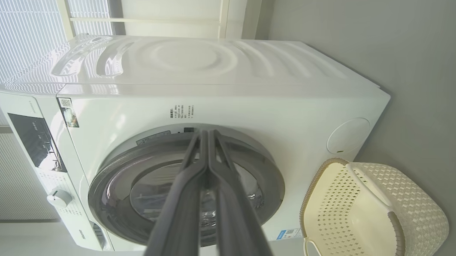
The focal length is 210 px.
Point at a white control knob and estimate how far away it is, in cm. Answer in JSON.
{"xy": [58, 198], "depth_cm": 58.4}
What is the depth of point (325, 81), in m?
0.506
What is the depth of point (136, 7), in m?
1.235
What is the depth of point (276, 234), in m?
0.758
